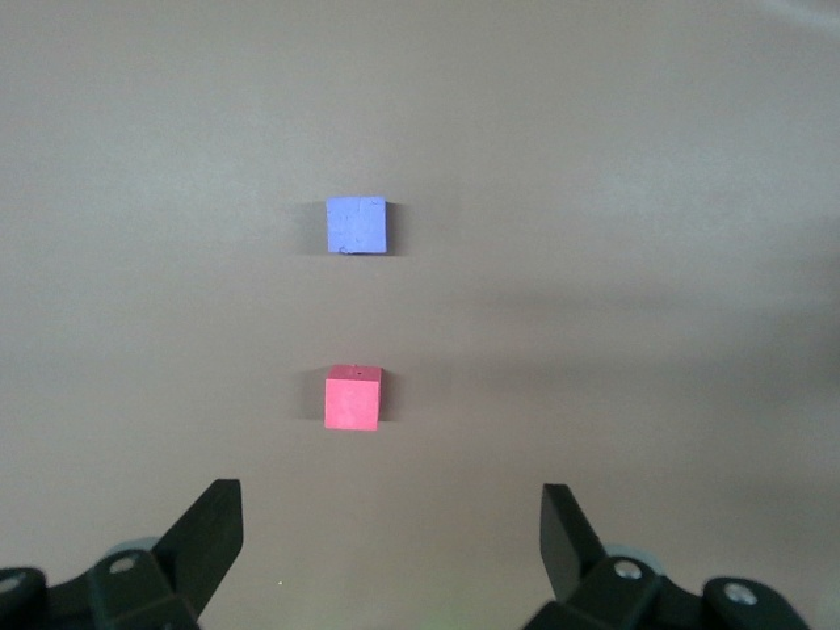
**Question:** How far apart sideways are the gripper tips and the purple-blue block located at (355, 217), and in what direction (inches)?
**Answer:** 2.5 in to the left.

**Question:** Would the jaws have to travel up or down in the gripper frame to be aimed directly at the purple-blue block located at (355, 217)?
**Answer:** Up.

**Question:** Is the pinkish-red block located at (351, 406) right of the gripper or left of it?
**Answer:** Left.

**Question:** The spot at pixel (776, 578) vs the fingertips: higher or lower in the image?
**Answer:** Lower.

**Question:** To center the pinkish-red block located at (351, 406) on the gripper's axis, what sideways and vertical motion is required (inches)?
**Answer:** 2.9 in to the left, 2.8 in down.

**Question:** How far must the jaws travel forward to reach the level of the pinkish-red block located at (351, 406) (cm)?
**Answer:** 40.6 cm.

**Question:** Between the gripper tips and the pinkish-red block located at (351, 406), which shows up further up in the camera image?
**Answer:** The pinkish-red block located at (351, 406).

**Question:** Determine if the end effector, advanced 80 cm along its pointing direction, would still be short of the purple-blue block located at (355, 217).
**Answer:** No.

